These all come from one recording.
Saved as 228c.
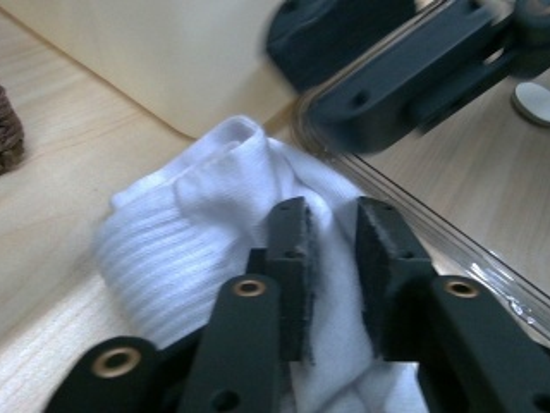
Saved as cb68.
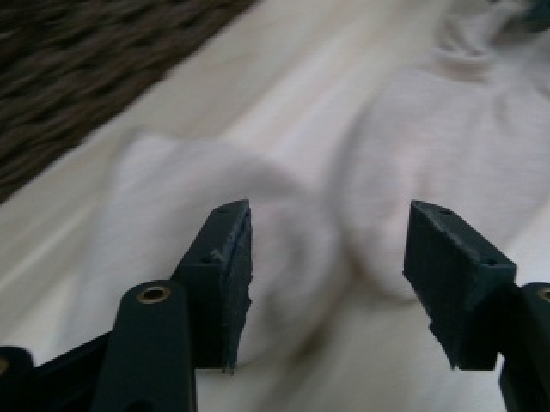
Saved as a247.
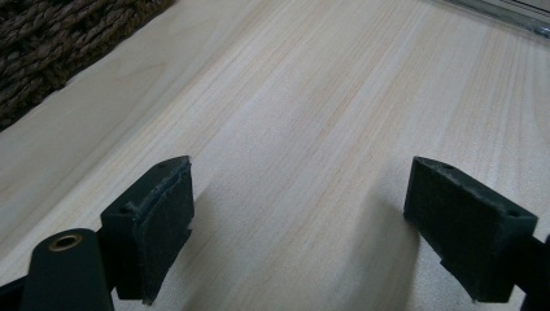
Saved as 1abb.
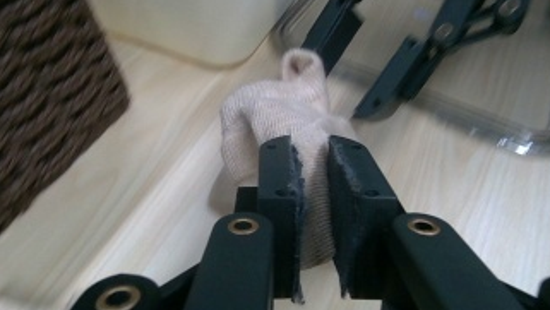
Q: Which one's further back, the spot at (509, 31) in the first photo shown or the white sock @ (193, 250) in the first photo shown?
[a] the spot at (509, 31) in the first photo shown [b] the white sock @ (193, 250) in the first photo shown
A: b
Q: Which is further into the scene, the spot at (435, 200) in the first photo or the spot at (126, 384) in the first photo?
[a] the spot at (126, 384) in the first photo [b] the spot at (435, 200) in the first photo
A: b
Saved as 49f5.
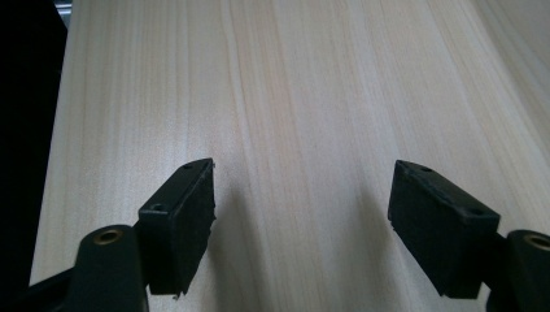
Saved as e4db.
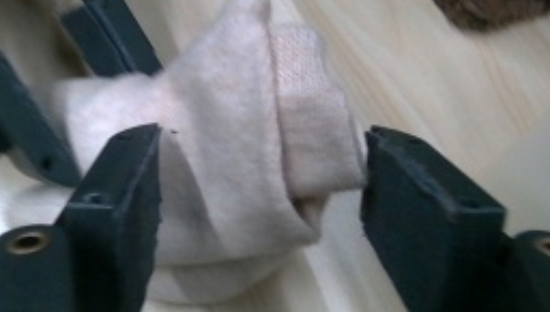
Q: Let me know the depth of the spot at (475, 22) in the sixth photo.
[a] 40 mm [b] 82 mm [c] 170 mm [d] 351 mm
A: c
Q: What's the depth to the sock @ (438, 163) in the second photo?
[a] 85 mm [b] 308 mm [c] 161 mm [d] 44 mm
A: c
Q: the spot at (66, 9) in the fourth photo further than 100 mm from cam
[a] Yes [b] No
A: a
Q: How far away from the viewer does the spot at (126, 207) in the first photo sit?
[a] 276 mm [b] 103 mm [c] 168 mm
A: b
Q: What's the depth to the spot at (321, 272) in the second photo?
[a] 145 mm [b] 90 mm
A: a
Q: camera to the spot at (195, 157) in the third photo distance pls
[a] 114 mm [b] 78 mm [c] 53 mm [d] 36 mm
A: a
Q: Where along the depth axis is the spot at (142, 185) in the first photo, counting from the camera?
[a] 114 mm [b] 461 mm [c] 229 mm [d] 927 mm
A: a
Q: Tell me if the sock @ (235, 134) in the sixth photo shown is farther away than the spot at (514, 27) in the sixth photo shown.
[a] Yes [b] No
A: b
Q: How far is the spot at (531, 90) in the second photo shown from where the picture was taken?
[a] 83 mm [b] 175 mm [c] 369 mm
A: b
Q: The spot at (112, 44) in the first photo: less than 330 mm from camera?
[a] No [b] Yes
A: b
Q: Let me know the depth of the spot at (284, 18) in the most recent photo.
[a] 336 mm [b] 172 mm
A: b
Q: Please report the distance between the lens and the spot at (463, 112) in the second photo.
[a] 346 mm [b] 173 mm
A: b
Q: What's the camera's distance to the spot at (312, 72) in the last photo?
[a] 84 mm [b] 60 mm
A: a
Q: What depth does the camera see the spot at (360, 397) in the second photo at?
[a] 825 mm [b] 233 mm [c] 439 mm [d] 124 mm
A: d
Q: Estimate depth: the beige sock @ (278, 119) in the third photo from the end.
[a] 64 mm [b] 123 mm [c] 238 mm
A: b
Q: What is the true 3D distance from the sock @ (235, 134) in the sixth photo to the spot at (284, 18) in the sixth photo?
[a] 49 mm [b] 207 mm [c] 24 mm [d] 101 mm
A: d
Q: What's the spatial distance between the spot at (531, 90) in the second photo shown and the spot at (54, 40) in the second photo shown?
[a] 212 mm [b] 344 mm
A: a
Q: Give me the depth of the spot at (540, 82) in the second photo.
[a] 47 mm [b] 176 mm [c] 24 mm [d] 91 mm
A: b
